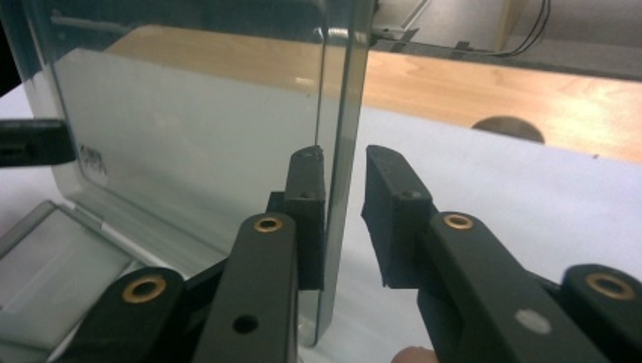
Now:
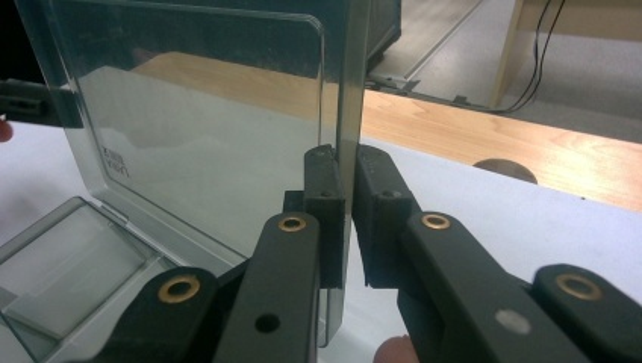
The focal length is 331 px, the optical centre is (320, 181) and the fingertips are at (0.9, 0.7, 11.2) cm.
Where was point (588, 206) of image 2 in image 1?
[601, 165]
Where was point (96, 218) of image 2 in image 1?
[68, 223]
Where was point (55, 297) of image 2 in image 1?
[36, 309]
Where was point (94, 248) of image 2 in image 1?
[70, 256]
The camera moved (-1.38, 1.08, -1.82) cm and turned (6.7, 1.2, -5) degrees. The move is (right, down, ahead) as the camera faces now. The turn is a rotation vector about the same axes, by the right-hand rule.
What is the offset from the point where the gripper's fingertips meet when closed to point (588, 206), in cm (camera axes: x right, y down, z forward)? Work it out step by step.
In image 1: (601, 165)
Lens distortion: small
With the camera's turn undone = (601, 165) rotated by (-6.7, -1.2, 5) degrees = (589, 228)
Parallax in y = 228 - 206 = 22 px
Pixels from centre = 228 - 181 = 47 px
Depth = (focal length · move down - pixels from centre · move ahead) / parallax = (331 · 1.08 - 47 · (-1.82)) / 22 = (357.48 - (-85.54)) / 22 = 443.02 / 22 = 20.1 cm
Right of the camera ≈ 16.5 cm
Down from the camera ≈ 1.6 cm
Offset = (right, down, depth) - fingertips = (16.5, 1.6, 20.1) - (0.9, 0.7, 11.2) = (15.6, 0.9, 8.9) cm
Between the fingers? no
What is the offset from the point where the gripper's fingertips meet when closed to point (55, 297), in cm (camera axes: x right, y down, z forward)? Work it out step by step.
In image 1: (36, 309)
Lens distortion: small
With the camera's turn undone = (36, 309) rotated by (-6.7, -1.2, 5) degrees = (-4, 331)
Parallax in x = -4 - 55 = -59 px
Pixels from centre = -4 - 320 = -324 px
Depth = (focal length · move right - pixels from centre · move ahead) / parallax = (331 · (-1.38) - (-324) · (-1.82)) / (-59) = (-456.78 - 589.68) / (-59) = -1046.46 / (-59) = 17.7 cm
Right of the camera ≈ -14.4 cm
Down from the camera ≈ 6.3 cm
Offset = (right, down, depth) - fingertips = (-14.4, 6.3, 17.7) - (0.9, 0.7, 11.2) = (-15.3, 5.6, 6.5) cm
Between the fingers? no
